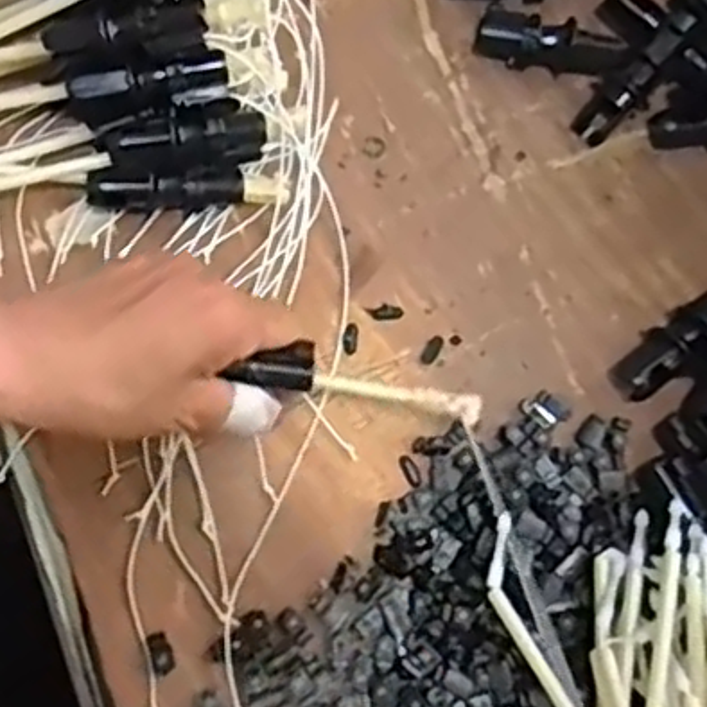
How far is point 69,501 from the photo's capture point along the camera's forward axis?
40.7cm

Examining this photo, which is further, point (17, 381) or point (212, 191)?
point (212, 191)

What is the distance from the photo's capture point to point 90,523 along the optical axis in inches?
16.03

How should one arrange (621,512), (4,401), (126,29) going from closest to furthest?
(4,401) → (126,29) → (621,512)

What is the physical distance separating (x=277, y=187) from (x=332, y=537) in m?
0.151

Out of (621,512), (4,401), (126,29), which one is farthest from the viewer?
(621,512)

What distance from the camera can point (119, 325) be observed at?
336 millimetres

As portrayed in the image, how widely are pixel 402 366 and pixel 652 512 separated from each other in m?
0.118

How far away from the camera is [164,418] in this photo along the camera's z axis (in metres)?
0.350

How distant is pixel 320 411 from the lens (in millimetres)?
433

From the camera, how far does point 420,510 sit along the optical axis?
1.405 ft

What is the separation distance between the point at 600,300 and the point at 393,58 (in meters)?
0.146

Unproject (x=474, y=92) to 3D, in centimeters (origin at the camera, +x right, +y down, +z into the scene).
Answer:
(5.6, -12.3, 47.5)

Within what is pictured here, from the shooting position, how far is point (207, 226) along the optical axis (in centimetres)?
44.0

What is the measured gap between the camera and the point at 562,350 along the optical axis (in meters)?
0.457

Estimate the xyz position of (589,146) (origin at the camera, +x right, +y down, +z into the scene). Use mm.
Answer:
(108, -97, 475)

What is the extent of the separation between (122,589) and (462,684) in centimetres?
13.9

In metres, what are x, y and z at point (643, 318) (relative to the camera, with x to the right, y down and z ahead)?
(0.128, -0.017, 0.466)

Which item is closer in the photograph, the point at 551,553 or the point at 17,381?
the point at 17,381

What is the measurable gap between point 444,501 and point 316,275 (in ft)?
0.362

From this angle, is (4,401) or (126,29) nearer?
(4,401)

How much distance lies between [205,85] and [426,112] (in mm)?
112

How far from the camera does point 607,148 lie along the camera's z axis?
482mm
